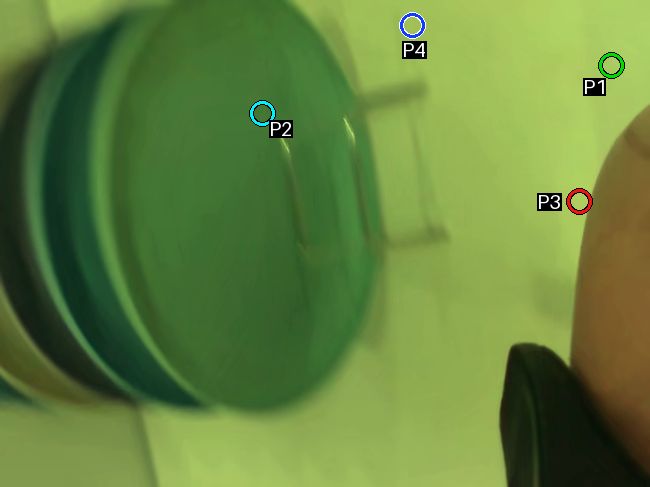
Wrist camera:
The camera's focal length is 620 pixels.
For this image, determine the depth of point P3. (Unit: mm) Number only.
345

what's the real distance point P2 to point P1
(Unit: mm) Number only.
182

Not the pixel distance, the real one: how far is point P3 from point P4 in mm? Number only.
139

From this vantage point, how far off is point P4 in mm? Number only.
367

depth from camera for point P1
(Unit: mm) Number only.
323

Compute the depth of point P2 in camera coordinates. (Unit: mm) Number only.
330

